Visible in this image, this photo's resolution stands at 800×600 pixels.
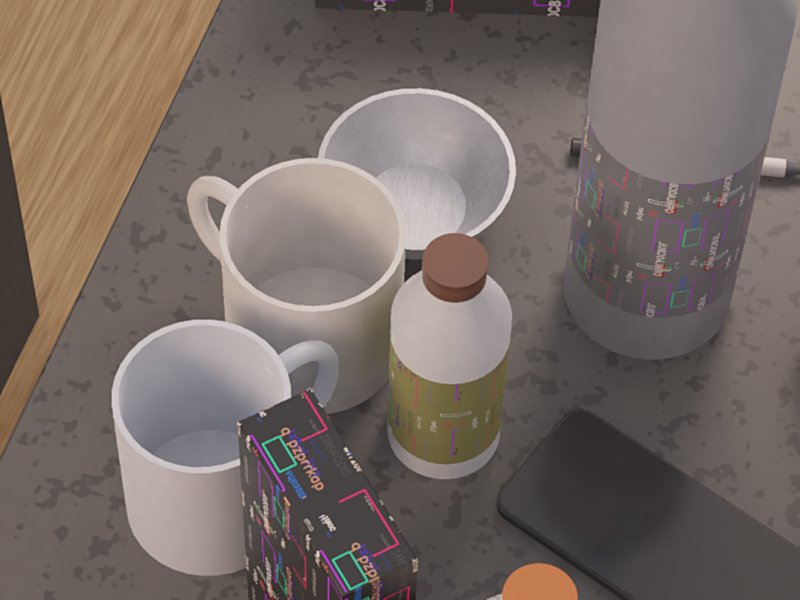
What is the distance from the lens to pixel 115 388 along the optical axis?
1.212 metres

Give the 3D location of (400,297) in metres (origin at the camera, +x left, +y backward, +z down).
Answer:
(0.000, -1.228, -0.001)

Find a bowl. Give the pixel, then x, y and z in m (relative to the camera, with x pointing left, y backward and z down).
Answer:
[428, 160], at (-0.015, -1.406, -0.075)

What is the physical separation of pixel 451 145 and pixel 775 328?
19.8 cm

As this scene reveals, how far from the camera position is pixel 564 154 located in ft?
4.649

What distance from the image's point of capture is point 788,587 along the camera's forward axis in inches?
49.91

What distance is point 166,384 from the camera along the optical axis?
4.153 ft

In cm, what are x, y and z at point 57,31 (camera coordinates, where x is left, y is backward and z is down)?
(33.1, -253.2, -26.0)

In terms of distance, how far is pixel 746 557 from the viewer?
1276mm

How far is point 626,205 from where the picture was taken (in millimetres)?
1244

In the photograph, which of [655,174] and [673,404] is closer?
[655,174]

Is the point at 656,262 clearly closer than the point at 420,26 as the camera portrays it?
Yes

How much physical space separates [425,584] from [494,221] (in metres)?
0.198

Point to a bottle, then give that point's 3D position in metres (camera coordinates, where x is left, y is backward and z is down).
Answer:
[448, 361], at (-0.023, -1.215, 0.029)

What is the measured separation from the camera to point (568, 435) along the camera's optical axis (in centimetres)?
131.2

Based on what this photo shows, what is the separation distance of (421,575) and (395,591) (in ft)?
0.616

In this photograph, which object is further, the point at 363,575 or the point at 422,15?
the point at 422,15

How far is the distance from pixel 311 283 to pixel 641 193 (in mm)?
212

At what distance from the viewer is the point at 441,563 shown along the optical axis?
128.0 cm
